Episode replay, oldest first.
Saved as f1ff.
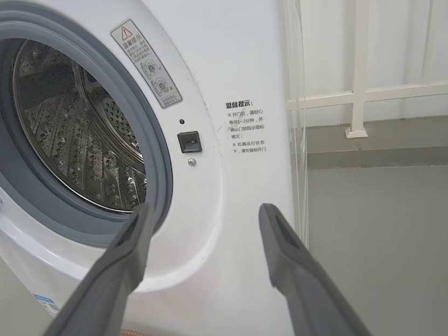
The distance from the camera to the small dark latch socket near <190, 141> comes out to 24.8 centimetres.
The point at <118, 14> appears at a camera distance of 20.3 centimetres.
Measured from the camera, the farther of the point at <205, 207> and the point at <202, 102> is the point at <205, 207>.
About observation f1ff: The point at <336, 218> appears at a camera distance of 74.3 centimetres.
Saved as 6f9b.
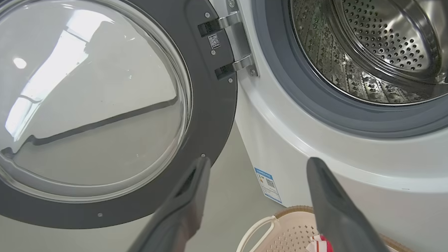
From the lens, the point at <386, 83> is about 52.5 centimetres away.
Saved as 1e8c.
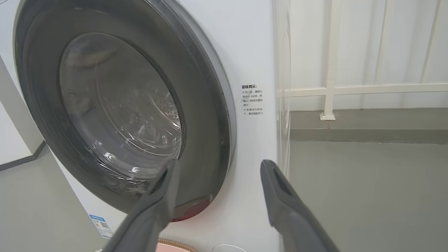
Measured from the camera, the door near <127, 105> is 41.8 centimetres away.
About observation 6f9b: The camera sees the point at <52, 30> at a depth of 29.9 centimetres.
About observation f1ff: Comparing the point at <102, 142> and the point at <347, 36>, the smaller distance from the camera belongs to the point at <102, 142>.
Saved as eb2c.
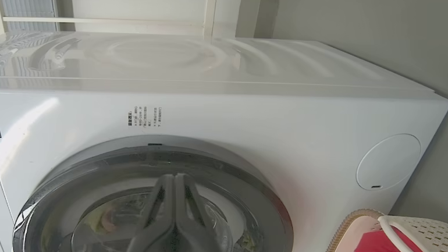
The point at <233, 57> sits 50.5 centimetres from the camera.
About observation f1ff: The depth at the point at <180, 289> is 34.7 centimetres.
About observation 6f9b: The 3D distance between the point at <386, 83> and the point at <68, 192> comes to 65.1 centimetres.
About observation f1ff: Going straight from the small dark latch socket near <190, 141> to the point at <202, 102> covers 4.1 centimetres.
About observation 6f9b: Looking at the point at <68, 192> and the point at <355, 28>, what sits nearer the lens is the point at <68, 192>.
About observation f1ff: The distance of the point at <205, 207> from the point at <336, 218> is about 57.0 centimetres.
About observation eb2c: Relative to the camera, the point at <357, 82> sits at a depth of 45.5 centimetres.
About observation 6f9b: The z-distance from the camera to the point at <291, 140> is 42.2 centimetres.
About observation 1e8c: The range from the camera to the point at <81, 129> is 44.0 centimetres.
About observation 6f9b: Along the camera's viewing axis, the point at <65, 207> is 37.5 centimetres out.
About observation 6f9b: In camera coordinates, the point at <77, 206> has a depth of 38.2 centimetres.
